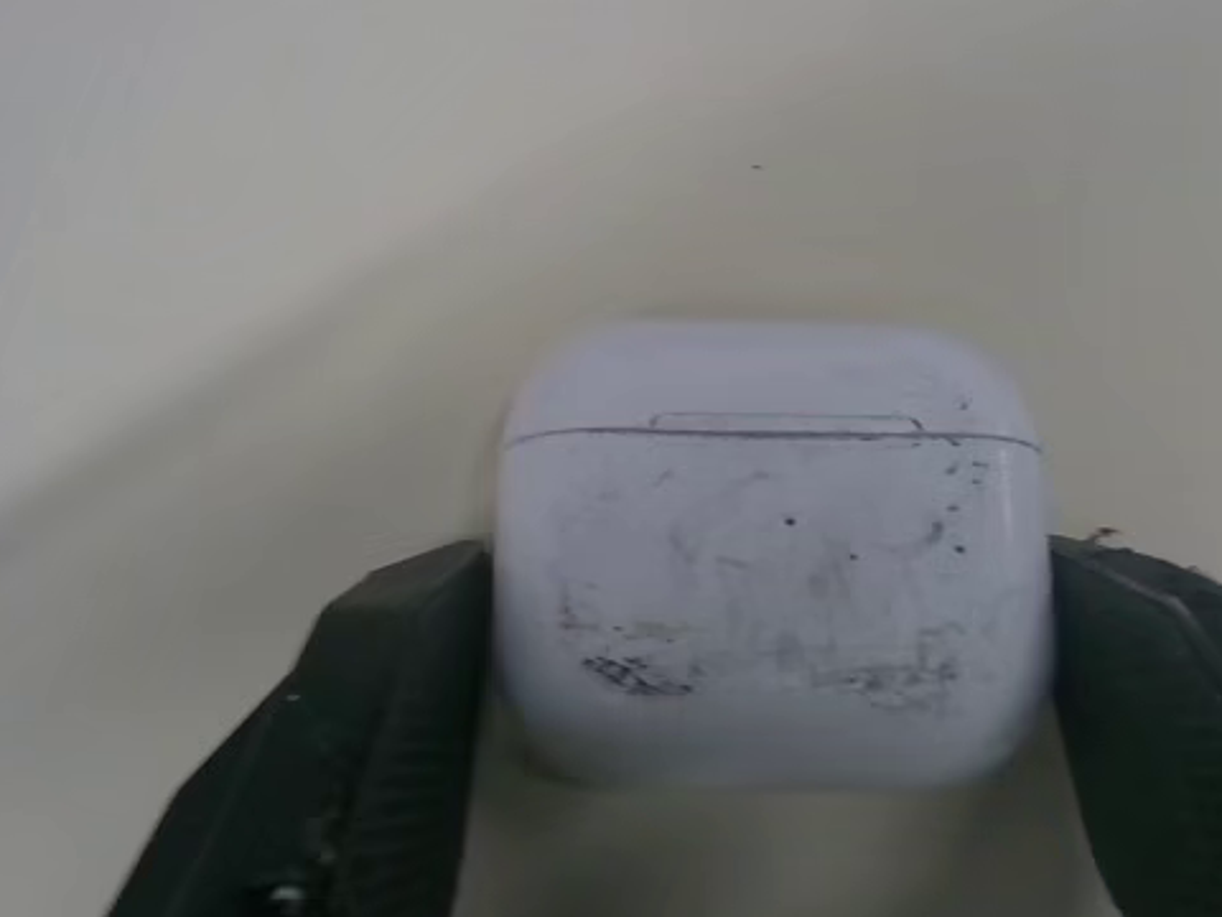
Find the true width of the white earbud case seen at x=775, y=569. Tell me briefly. The white earbud case seen at x=775, y=569 measures 0.048m across.
depth from camera for the white earbud case seen at x=775, y=569
Tell me briefly. The distance between the lens and the white earbud case seen at x=775, y=569 is 0.082m.
